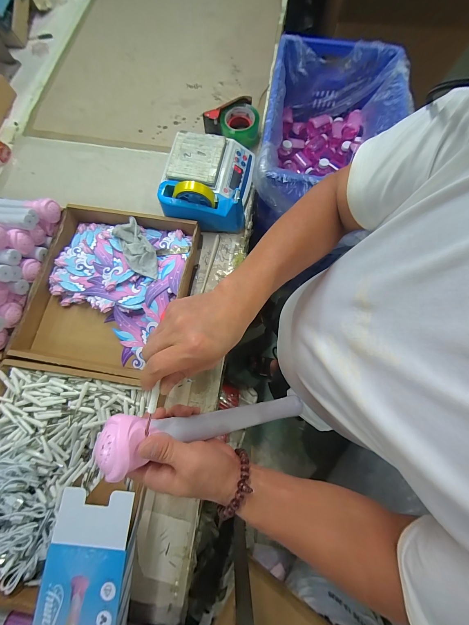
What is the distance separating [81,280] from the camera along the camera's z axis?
57.2 centimetres

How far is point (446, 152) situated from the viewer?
181mm

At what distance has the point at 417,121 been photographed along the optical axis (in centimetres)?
20.4

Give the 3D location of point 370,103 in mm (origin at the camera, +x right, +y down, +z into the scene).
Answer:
(412, -645, 720)

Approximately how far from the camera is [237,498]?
0.815ft

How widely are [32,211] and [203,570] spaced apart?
1.065m

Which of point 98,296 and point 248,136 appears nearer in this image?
point 98,296

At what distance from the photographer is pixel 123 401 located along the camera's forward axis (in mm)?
519

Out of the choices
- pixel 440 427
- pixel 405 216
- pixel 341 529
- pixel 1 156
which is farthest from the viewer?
pixel 1 156

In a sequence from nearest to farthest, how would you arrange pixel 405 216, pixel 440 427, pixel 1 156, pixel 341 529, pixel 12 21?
1. pixel 440 427
2. pixel 405 216
3. pixel 341 529
4. pixel 1 156
5. pixel 12 21

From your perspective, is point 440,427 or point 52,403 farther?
point 52,403

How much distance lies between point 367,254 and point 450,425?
159 mm

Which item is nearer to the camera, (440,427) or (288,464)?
(440,427)

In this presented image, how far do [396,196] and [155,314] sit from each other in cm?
48.3

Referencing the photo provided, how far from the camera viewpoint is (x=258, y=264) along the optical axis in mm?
272

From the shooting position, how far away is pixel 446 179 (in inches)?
7.16

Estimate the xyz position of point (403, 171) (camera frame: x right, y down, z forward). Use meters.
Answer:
(0.148, -0.126, 0.210)

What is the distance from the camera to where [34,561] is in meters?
0.443

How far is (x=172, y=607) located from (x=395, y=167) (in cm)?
75.5

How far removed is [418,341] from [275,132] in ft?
2.157

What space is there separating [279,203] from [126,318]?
1.526ft

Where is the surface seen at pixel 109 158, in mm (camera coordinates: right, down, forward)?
(-365, -453, 676)

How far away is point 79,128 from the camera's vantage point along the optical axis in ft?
2.278
